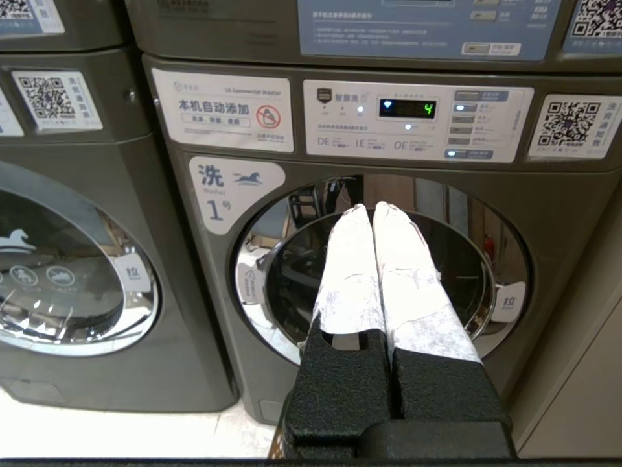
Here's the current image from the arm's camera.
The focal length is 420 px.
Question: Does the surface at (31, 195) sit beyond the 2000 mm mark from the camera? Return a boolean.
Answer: False

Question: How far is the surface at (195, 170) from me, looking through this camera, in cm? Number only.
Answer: 65.2

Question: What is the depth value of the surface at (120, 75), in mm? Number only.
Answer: 611

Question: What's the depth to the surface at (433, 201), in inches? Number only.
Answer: 24.5

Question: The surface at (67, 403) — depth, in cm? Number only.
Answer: 122.2

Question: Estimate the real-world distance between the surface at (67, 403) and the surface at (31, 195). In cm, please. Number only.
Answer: 74.5

